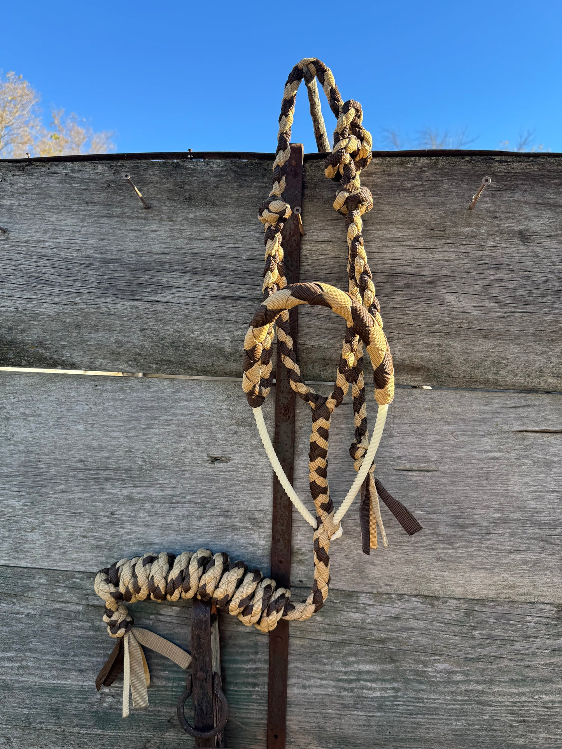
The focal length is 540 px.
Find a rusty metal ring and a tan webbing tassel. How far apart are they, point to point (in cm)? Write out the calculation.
Rusty metal ring: pixel (221, 710), depth ≈ 74.0 cm
Tan webbing tassel: pixel (138, 664), depth ≈ 76.1 cm
Offset in the image plane ≈ 13.0 cm
Depth offset = 76.1 - 74.0 = 2.1 cm
Total distance = √(offset in the image plane² + depth offset²) = √(13.0² + 2.1²) = 13.2 cm
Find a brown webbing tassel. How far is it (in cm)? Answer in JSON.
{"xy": [398, 510], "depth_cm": 72.3}
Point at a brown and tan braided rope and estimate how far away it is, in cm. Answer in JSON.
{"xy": [256, 386], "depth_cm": 70.1}
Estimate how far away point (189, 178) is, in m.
0.850
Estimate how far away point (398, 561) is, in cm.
77.9
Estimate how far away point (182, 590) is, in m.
0.730
